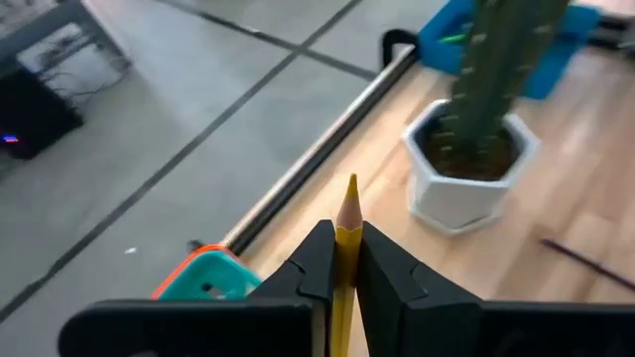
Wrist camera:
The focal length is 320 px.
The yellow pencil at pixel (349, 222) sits 0.8 in from the gripper's fingertips.
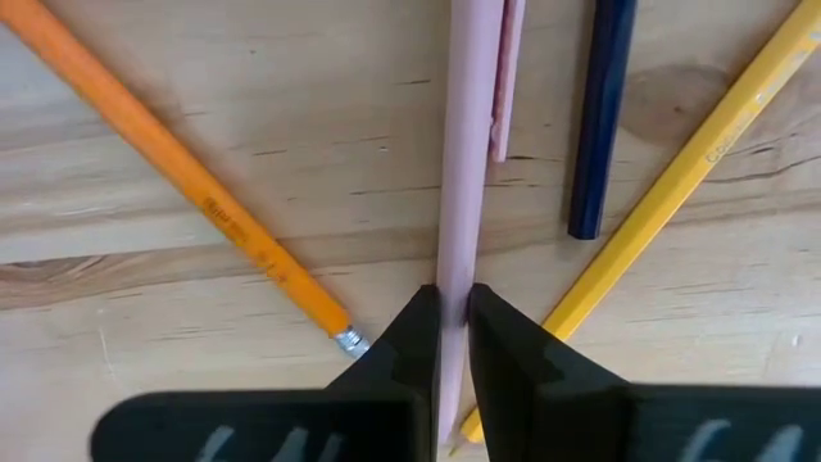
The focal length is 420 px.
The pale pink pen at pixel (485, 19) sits 2.6 in from the gripper's fingertips.
